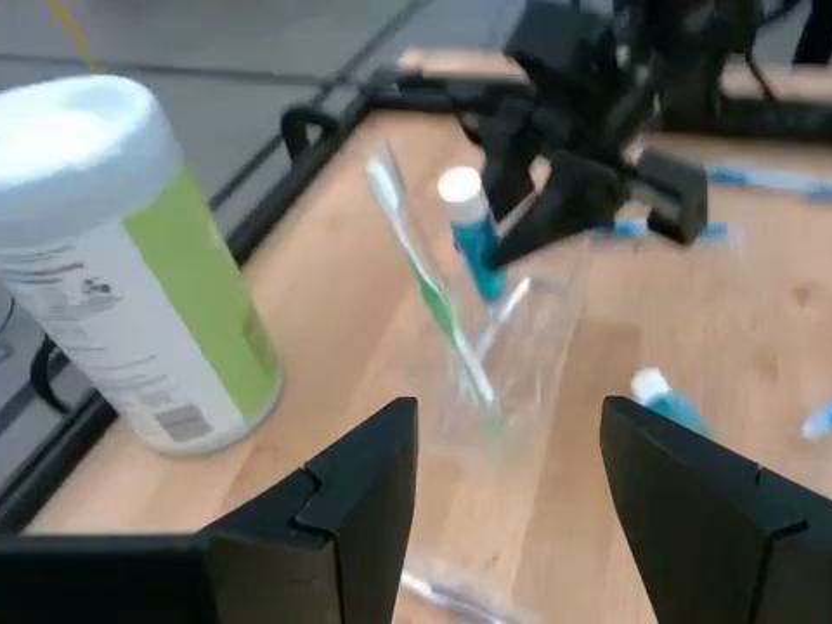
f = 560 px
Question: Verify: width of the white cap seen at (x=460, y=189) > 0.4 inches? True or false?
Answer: True.

